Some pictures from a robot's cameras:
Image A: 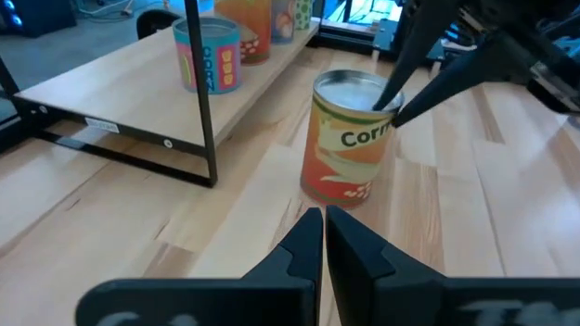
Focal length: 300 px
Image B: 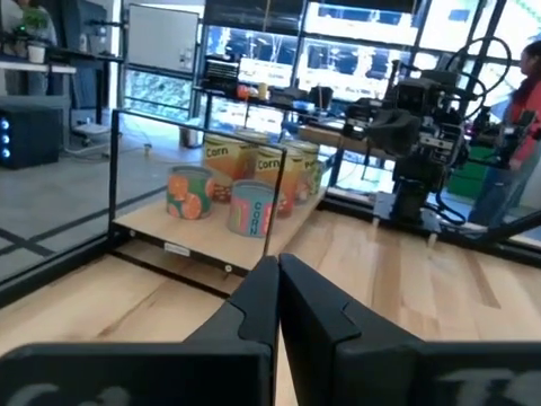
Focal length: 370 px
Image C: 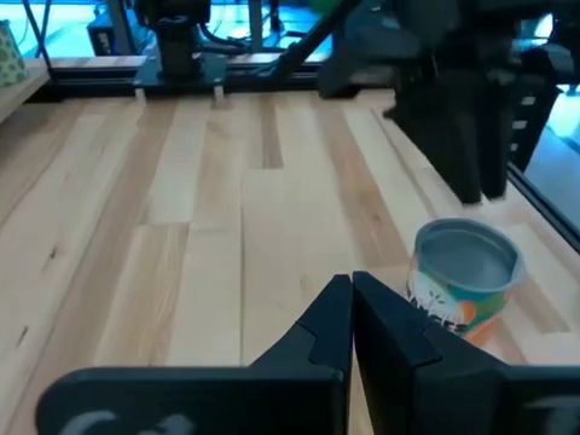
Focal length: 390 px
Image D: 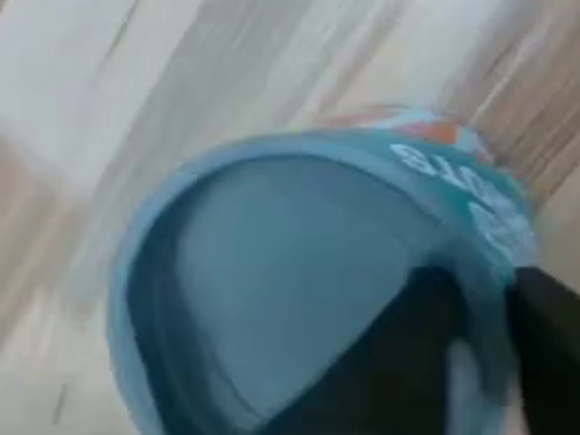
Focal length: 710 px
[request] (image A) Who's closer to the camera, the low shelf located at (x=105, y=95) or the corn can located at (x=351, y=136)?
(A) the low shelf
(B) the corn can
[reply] B
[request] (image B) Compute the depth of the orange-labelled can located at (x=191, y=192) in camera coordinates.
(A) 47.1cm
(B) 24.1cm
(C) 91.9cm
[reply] A
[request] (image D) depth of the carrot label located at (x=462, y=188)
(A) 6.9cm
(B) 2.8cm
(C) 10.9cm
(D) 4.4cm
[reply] C
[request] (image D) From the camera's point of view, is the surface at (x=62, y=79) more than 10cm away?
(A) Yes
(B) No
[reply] A
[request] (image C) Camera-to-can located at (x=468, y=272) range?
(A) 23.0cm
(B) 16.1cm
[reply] A
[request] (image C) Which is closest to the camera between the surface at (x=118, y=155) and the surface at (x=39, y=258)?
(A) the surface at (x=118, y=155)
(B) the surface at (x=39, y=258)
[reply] B
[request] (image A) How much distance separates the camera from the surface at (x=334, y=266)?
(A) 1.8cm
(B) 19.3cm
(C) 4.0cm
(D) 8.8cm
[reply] D
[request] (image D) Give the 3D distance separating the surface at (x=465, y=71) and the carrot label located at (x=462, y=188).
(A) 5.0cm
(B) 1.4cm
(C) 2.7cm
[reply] A
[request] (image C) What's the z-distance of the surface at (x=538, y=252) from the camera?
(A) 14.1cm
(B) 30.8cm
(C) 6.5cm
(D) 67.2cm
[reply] B
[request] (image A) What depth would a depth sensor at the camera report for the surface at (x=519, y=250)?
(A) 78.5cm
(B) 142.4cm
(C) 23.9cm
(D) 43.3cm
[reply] C
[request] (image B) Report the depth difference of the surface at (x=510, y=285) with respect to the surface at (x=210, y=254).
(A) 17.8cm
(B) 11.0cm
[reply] A
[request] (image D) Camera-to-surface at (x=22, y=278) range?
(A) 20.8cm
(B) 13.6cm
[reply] A
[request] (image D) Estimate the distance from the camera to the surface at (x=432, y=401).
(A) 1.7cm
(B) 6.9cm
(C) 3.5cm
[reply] B
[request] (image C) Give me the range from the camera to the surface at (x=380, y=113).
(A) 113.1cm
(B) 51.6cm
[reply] B
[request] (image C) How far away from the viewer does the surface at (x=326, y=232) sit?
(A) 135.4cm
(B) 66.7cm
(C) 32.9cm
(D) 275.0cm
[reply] C
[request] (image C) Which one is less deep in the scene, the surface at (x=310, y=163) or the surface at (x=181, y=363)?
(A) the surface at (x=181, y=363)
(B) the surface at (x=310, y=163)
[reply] A
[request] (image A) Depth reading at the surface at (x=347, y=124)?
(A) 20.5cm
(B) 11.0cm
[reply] A
